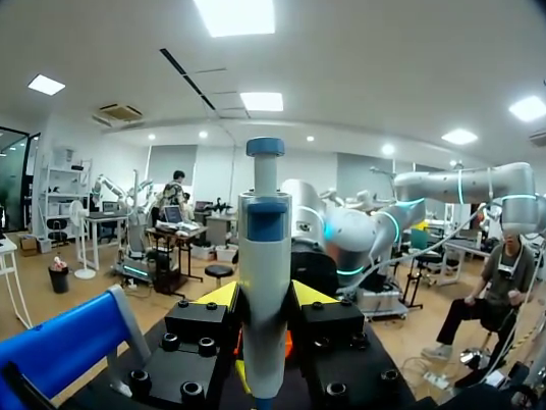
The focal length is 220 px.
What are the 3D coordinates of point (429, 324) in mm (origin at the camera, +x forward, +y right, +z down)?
(1610, 1712, 1294)

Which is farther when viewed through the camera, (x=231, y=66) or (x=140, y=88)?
(x=140, y=88)

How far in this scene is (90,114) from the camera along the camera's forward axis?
285.2 cm

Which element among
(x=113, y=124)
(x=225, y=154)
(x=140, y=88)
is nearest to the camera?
(x=140, y=88)

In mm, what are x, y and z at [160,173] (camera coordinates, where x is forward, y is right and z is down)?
(5260, -3042, -841)

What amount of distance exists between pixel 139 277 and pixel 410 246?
10.830 feet

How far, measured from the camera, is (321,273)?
22.3 cm

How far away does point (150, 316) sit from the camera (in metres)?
1.570

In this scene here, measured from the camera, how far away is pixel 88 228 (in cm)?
339.9

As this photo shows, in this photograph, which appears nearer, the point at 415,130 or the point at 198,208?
the point at 415,130

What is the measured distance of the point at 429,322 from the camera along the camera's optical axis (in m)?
1.643

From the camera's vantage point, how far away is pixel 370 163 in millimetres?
5253

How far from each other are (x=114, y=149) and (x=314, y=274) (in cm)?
602.5

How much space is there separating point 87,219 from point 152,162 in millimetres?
3650

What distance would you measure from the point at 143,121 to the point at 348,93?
3.926 m

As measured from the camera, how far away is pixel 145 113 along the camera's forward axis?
3.300 metres

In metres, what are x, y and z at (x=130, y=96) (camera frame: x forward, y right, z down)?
(2.497, -2.177, -1.684)

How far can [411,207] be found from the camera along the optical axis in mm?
581

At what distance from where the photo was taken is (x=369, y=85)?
2187 millimetres

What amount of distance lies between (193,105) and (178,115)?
0.619 metres

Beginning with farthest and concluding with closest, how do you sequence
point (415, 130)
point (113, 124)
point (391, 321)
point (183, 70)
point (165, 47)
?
point (113, 124) > point (415, 130) > point (183, 70) > point (391, 321) > point (165, 47)

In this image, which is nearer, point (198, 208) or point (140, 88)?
point (140, 88)

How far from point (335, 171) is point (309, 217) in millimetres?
5224
